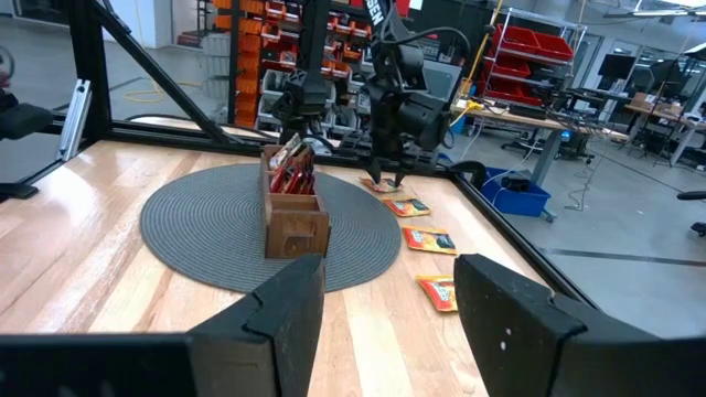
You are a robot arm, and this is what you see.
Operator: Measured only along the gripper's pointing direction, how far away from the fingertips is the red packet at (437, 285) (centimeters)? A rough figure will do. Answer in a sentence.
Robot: The along-axis distance from the fingertips to the red packet at (437, 285) works out to 28 cm.
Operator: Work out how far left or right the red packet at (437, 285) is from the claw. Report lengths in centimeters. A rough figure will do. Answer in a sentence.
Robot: I need to move sideways to line up with the red packet at (437, 285), and the move is 9 cm to the right.
